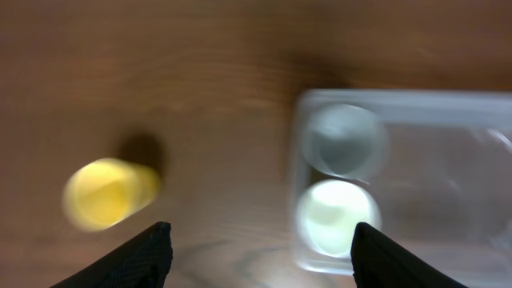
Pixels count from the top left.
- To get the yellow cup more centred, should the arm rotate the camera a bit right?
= no
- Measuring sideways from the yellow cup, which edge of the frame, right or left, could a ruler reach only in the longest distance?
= right
